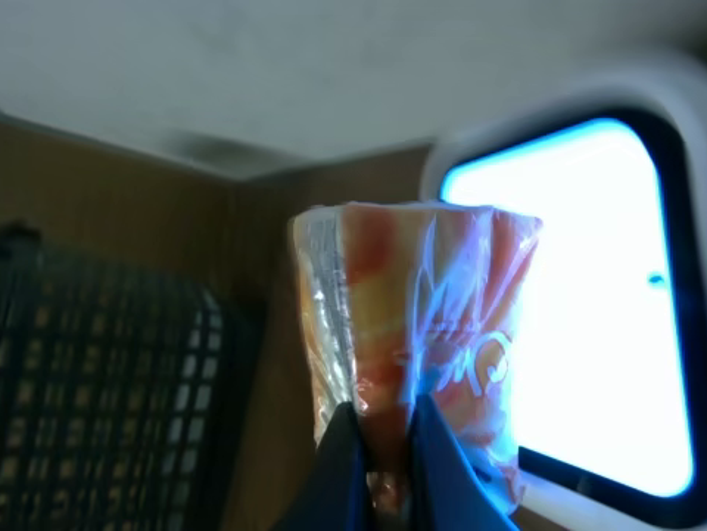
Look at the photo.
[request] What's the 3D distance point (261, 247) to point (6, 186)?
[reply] 17 in.
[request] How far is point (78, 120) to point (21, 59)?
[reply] 9 in.
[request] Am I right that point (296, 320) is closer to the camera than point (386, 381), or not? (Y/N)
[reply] N.
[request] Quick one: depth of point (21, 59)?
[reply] 17 in.
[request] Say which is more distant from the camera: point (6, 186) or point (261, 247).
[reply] Point (6, 186).
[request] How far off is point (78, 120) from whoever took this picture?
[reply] 26 in.
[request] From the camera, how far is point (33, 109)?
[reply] 26 in.
